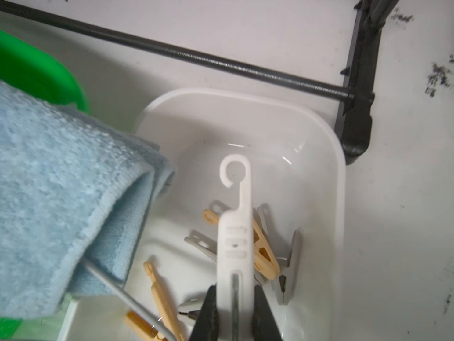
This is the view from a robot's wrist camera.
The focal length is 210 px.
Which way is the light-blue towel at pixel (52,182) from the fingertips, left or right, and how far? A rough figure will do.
Left 8 centimeters

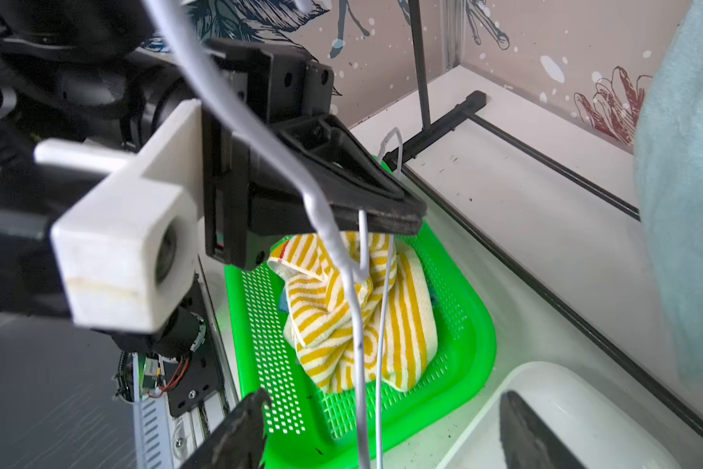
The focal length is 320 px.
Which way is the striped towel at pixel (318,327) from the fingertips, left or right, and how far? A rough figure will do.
Left 7 centimeters

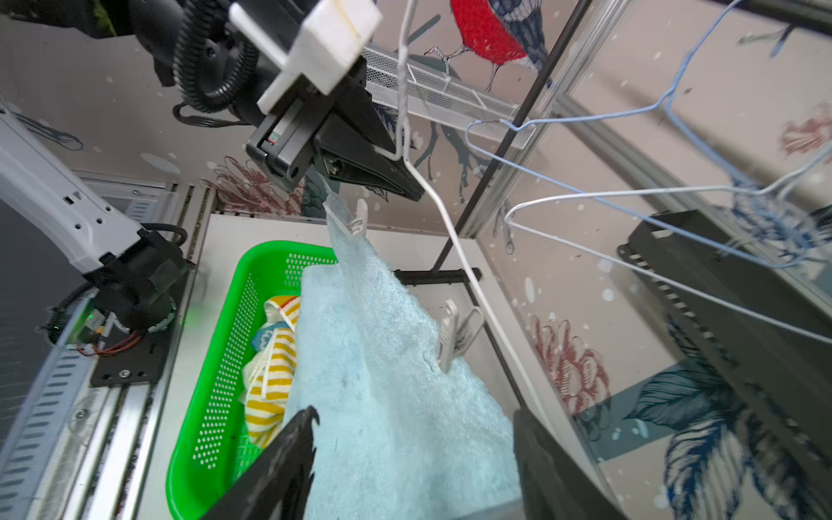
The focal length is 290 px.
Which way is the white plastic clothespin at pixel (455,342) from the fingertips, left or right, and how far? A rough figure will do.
Right 3 centimeters

